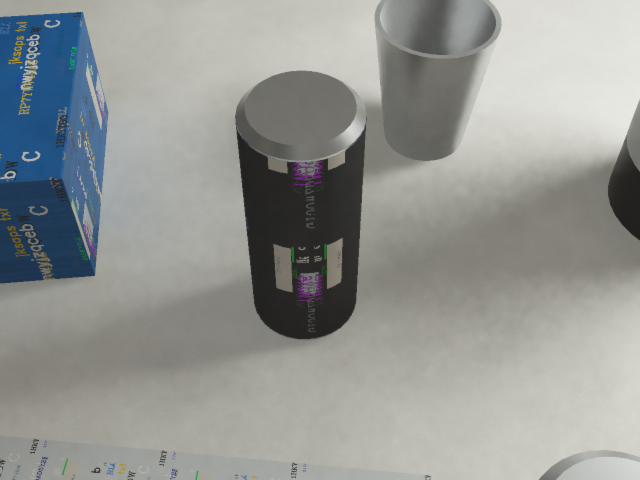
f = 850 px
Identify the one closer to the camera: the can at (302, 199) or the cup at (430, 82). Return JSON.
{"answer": "can"}
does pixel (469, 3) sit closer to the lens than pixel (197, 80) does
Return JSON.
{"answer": true}
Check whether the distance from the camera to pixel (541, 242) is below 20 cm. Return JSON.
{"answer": false}
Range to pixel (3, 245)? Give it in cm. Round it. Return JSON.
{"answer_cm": 43}
